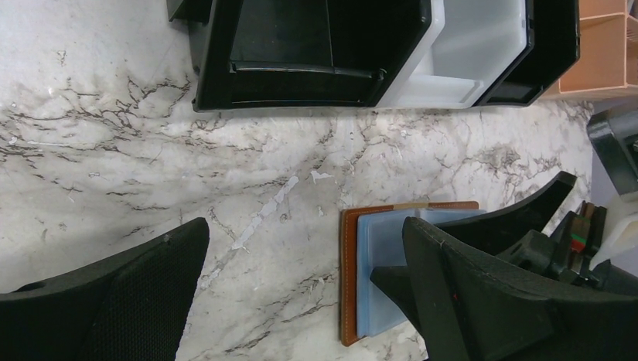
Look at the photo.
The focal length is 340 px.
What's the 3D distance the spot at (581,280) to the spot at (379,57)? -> Straight line: 6.3 inches.
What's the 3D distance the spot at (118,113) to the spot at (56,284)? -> Straight line: 4.5 inches.
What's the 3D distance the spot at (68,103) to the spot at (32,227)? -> Straight line: 2.3 inches.
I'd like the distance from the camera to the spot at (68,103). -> About 6.1 inches from the camera.
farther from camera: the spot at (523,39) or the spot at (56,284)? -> The farther one is the spot at (523,39).
